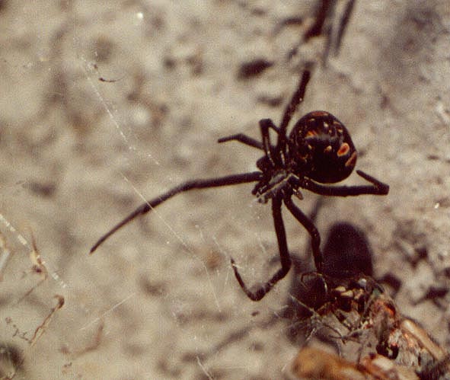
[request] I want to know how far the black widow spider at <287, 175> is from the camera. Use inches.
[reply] 3.6
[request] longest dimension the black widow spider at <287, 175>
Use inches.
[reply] 1.2
